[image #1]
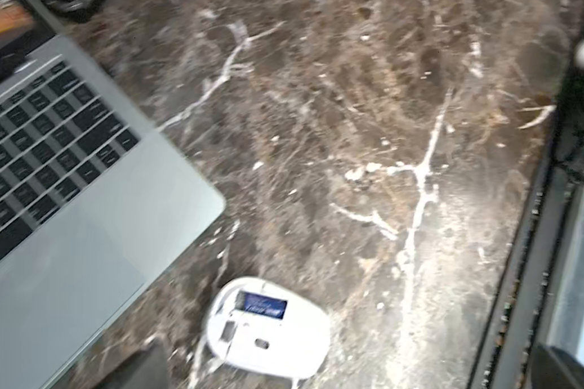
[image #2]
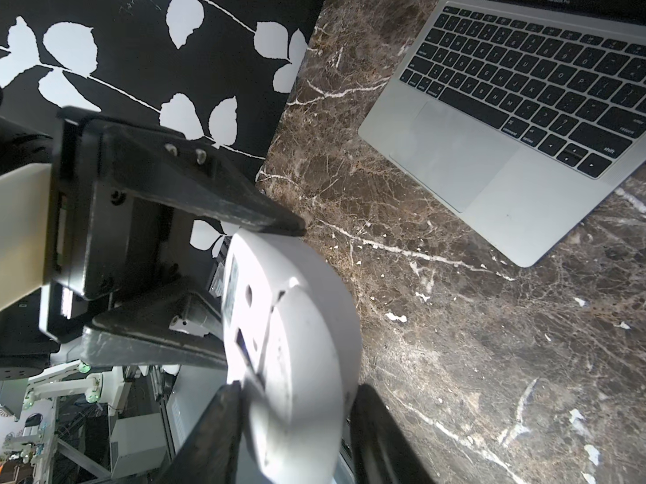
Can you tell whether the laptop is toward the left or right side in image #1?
Left
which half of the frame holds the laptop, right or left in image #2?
Right
